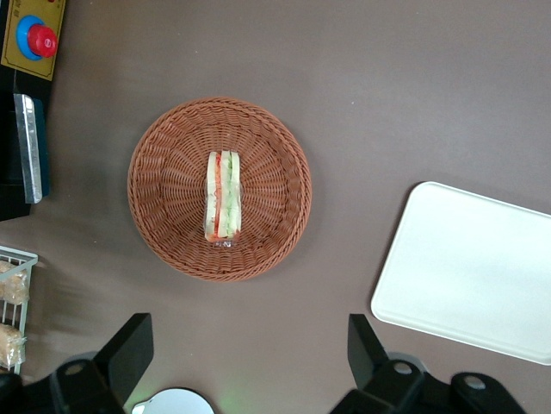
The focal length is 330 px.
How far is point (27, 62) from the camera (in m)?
0.48
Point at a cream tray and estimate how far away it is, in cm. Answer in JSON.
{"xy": [473, 268], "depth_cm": 58.7}
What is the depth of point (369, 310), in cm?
61.2
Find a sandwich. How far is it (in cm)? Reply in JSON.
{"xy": [222, 195], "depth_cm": 49.4}
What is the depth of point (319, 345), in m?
0.63
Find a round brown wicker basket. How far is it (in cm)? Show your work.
Position in the image: (156, 208)
Opposite edges: (127, 189), (312, 189)
Span in pixels = 312 - 127 = 185 px
Physical span ≈ 29.2 cm
Distance from the camera = focal length · physical span / span in pixels = 330 · 29.2 / 185 = 52.1 cm
